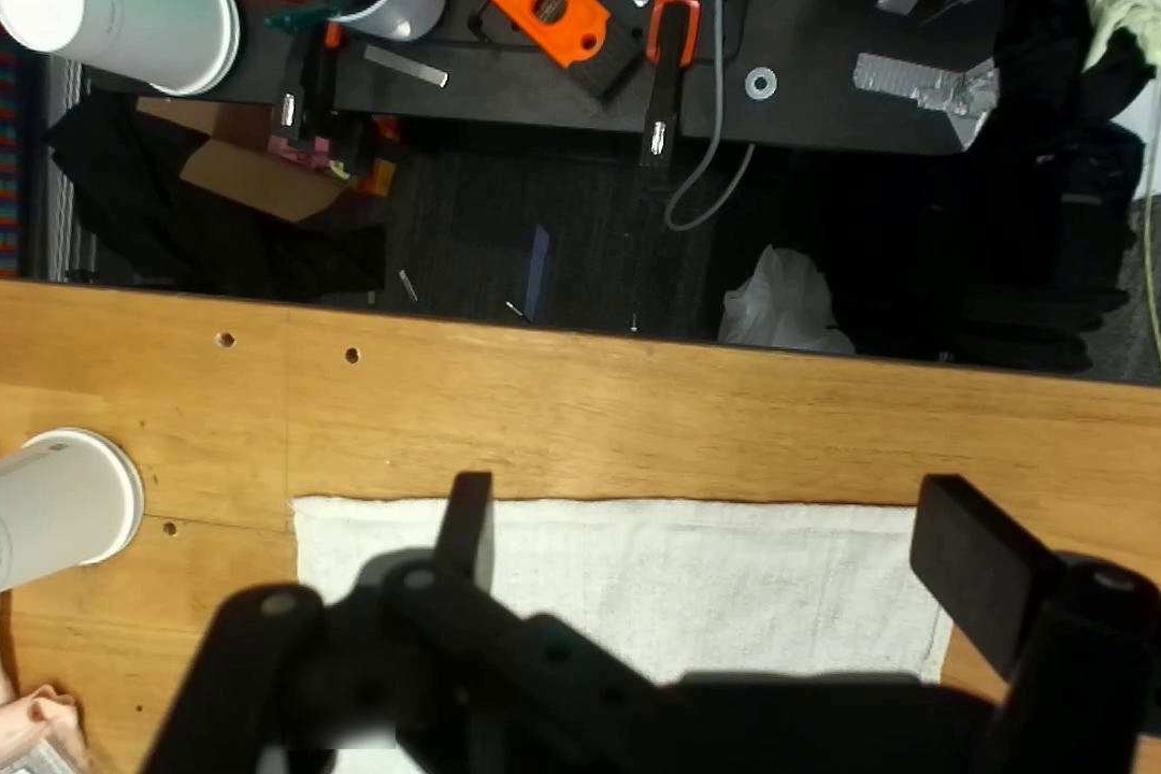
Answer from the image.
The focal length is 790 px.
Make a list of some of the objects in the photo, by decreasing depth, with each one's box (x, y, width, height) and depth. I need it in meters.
1. black fabric: [46, 91, 338, 211]; 1.243 m
2. cardboard box: [138, 97, 210, 126]; 1.200 m
3. clear plastic bag: [719, 247, 136, 108]; 1.018 m
4. white cloth: [293, 498, 658, 276]; 0.465 m

